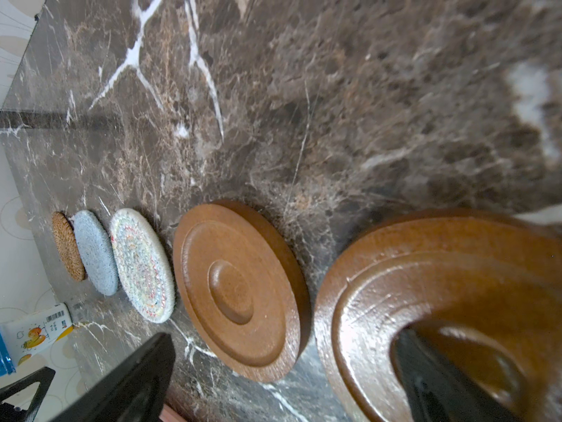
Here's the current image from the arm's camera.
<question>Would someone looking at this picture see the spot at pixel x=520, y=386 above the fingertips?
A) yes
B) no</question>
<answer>B</answer>
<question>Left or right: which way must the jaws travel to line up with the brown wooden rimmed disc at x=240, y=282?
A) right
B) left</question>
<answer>B</answer>
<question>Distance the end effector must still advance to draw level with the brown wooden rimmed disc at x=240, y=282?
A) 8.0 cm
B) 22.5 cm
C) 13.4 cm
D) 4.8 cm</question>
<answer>D</answer>
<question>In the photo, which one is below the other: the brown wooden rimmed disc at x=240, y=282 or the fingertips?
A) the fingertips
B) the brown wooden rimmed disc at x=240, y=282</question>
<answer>A</answer>
